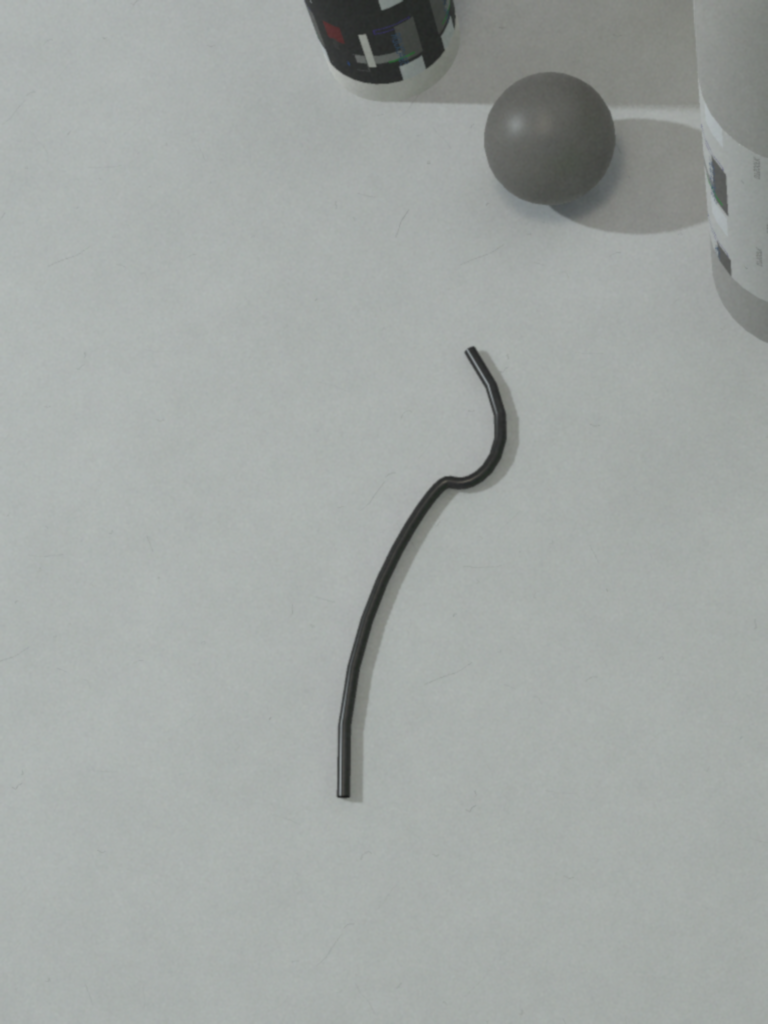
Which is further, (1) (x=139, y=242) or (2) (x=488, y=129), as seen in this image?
(1) (x=139, y=242)

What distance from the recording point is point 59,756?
86.9 centimetres

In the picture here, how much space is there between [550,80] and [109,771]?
344mm

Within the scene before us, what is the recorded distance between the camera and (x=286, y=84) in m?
0.966

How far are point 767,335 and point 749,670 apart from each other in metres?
0.144

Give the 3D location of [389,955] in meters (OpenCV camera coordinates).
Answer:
(0.002, 0.174, 0.815)

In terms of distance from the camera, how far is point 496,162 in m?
0.887

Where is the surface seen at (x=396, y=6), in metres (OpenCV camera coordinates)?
(0.005, -0.216, 0.888)

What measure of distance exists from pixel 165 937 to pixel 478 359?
0.903 feet

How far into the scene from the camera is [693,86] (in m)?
0.927

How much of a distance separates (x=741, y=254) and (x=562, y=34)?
0.185m

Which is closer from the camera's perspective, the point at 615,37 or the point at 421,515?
the point at 421,515

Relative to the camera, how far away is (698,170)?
912 millimetres

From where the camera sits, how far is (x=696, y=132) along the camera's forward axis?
91.9 centimetres

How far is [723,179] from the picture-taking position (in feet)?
2.548

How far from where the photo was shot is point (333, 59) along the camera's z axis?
0.938m

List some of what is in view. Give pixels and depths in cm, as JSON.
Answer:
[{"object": "ball", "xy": [549, 138], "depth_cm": 87.0}]

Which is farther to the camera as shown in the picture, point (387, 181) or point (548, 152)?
point (387, 181)
